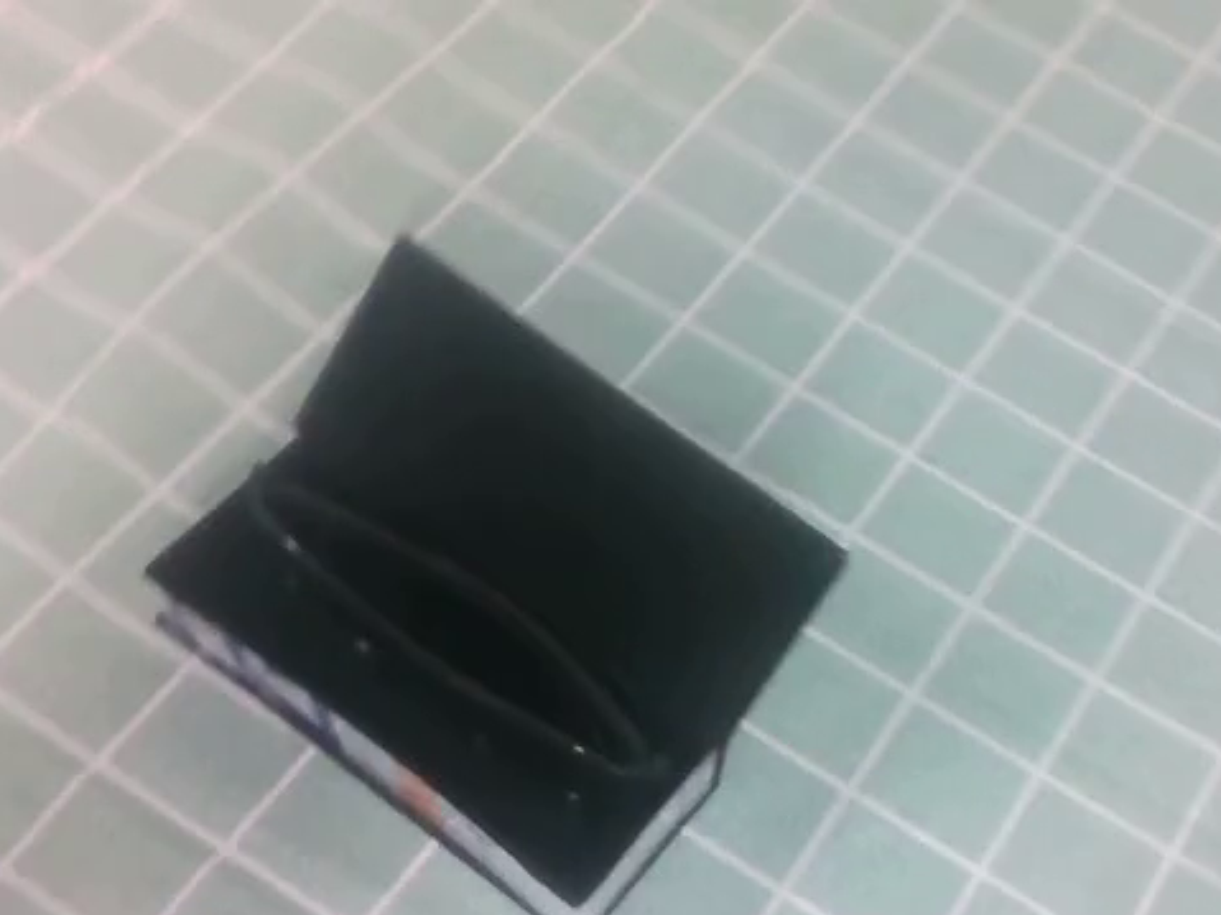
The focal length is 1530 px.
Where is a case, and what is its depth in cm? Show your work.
Pixel: (592, 523)
Endpoints: (293, 430), (724, 759)
Span in pixels = sqrt((724 - 293)**2 + (759 - 430)**2) = 542 px
Physical span ~ 16.4 cm
Depth = focal length * physical span / span in pixels = 1530 * 16.4 / 542 = 46.3 cm
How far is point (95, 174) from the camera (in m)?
0.55
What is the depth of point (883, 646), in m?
0.50
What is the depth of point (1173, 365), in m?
0.57
